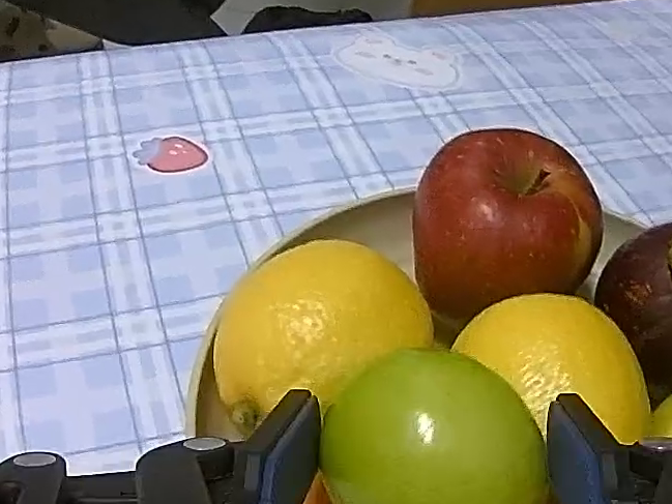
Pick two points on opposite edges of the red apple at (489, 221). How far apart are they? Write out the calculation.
Physical span ≈ 5.7 cm
Edge pixels: (413, 243), (596, 192)
Span in the image = √((596 - 413)² + (243 - 192)²) = 190 px
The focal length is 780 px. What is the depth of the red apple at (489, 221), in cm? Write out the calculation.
Distance from the camera = focal length · physical span / span in the image = 780 · 5.7 / 190 = 23.4 cm
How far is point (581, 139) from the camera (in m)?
0.353
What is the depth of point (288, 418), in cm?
12.8
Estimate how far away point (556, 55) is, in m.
0.412
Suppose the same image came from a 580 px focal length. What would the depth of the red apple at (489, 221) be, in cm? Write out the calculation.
Distance from the camera = focal length · physical span / span in the image = 580 · 5.7 / 190 = 17.4 cm
